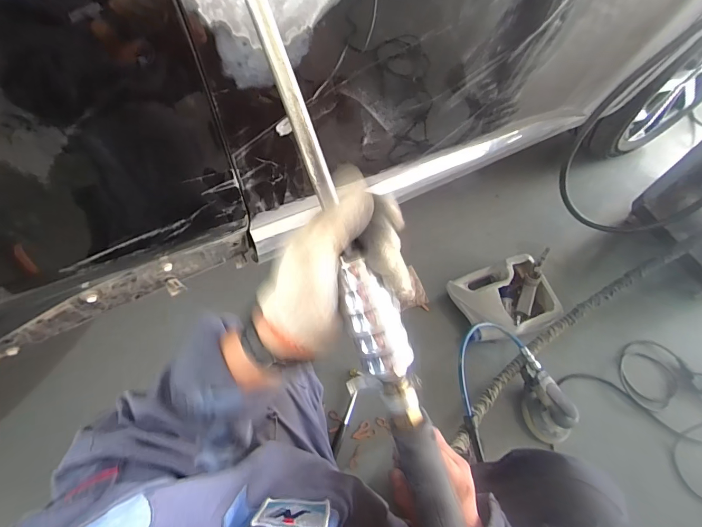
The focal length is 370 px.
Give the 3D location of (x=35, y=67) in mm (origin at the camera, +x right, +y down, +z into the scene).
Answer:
(-450, -279, 529)

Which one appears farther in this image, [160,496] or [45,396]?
[45,396]

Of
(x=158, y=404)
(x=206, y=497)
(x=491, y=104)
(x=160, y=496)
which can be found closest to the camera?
(x=160, y=496)

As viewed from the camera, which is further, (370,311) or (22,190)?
(22,190)

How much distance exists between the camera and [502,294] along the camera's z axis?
3.945 feet

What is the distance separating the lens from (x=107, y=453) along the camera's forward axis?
314mm

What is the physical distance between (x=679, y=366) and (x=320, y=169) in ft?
4.537

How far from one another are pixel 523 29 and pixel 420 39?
23.7cm

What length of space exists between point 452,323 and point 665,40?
0.940 metres

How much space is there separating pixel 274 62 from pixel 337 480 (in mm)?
424

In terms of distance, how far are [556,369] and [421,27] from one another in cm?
135.2

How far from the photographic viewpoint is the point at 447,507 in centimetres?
32.9

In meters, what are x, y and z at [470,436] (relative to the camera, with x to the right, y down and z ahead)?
(0.275, 0.401, 0.859)

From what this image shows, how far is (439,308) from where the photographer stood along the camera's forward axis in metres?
1.244

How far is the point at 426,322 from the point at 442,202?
564mm

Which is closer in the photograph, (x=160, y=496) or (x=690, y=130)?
(x=160, y=496)

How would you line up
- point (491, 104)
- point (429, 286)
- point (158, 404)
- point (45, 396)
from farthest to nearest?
point (429, 286) > point (45, 396) > point (491, 104) > point (158, 404)

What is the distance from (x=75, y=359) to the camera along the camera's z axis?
3.707 ft

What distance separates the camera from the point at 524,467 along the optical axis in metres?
0.552

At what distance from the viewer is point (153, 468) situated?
1.041ft

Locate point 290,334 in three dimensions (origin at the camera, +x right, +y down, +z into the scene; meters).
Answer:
(-0.048, 0.056, 0.293)

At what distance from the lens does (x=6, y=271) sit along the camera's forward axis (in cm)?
47.7

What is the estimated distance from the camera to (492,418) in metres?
1.132
